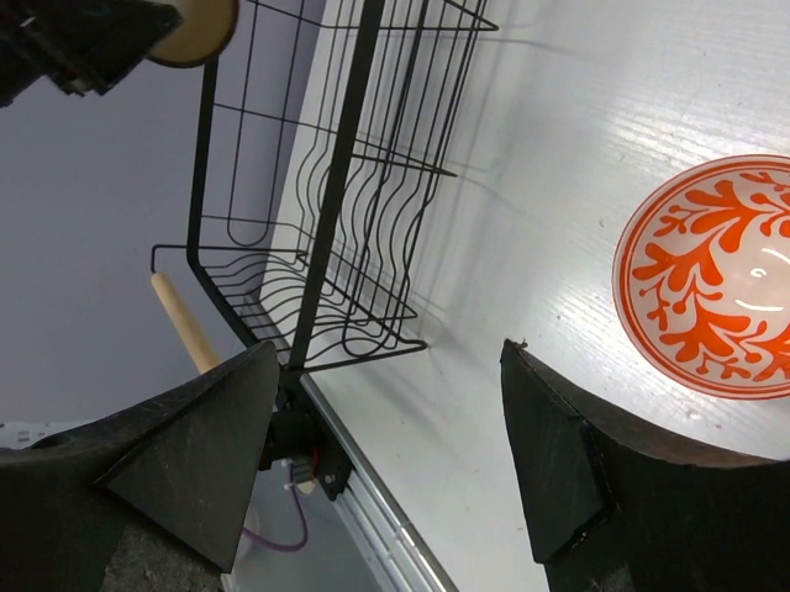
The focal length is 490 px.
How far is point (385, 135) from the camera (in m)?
0.53
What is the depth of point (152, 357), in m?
0.80
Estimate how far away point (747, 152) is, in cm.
26.9
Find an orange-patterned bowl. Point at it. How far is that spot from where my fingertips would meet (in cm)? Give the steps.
Where the fingertips would meet: pixel (387, 353), depth ≈ 14.9 cm
Orange-patterned bowl: pixel (700, 283), depth ≈ 27.4 cm
Forward = object depth − fingertip depth = 27.4 − 14.9 = 12.5 cm
Right of the fingertips ≈ 17.4 cm
Down from the fingertips ≈ -2.4 cm
Distance = √(forward² + right² + down²) = √(12.5² + 17.4² + (-2.4)²) = 21.6 cm
